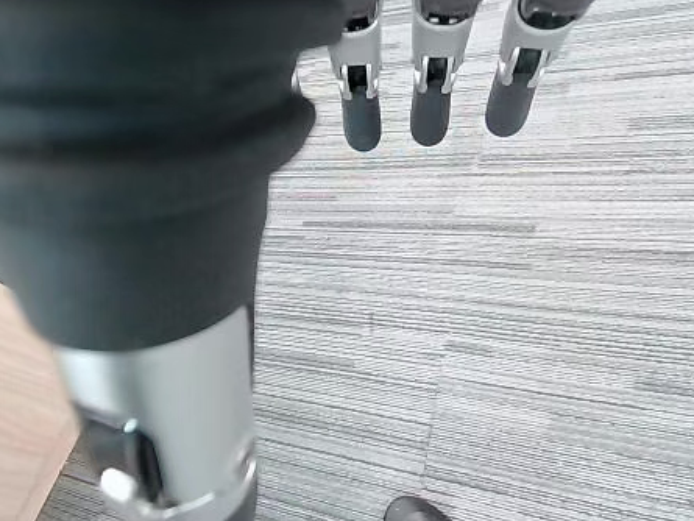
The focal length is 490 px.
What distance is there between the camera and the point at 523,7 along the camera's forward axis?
12.6 cm

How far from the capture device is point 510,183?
0.748 metres

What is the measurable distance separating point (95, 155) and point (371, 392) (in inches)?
25.61

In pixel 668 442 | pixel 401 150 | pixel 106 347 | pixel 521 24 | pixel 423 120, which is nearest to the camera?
pixel 106 347

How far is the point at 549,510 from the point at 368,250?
0.416 metres

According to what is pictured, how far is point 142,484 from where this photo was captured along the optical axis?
0.251ft

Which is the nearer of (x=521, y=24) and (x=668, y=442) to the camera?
(x=521, y=24)

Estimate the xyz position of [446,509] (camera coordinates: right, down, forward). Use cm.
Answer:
(11.7, 29.2, 57.8)

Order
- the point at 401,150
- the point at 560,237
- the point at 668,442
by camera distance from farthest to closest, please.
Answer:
1. the point at 401,150
2. the point at 560,237
3. the point at 668,442

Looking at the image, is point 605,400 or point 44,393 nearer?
point 605,400

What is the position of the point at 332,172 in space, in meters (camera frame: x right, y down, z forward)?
(-0.025, -0.156, 0.874)

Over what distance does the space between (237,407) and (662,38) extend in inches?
36.66

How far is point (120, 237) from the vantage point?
0.057m

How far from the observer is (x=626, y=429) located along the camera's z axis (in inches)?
22.18

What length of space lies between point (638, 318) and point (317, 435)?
0.432m

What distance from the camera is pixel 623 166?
2.310ft

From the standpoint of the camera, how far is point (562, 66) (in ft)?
2.676

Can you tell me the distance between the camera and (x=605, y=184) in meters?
0.700

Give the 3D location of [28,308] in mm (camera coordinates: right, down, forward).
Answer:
(-42, 6, 64)

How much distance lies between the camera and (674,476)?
1.741 feet

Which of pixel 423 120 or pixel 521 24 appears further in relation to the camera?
pixel 423 120

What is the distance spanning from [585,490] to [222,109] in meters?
0.625

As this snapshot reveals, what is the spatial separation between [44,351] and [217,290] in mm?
794
